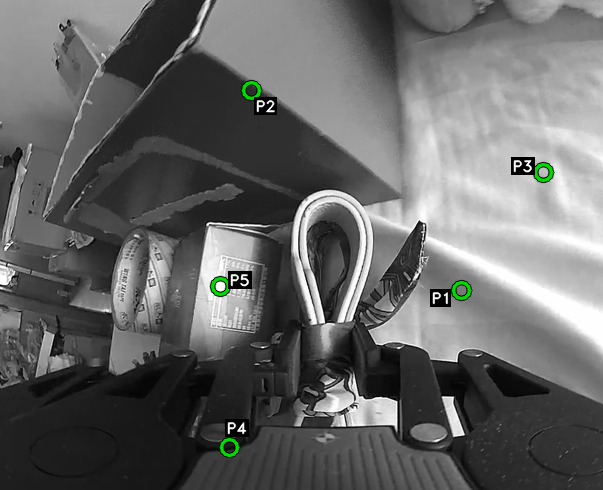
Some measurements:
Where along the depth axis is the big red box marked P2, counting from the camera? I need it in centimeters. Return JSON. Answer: {"answer_cm": 11.0}
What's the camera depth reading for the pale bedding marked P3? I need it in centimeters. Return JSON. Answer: {"answer_cm": 13.2}
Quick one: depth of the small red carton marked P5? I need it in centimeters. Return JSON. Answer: {"answer_cm": 17.7}
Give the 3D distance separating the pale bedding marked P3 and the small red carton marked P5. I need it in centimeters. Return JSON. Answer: {"answer_cm": 16.5}
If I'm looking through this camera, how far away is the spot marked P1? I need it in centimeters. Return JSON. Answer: {"answer_cm": 14.4}
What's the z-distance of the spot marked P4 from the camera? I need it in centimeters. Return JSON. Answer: {"answer_cm": 5.3}
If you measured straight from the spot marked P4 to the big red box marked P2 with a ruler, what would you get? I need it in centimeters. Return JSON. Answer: {"answer_cm": 10.3}
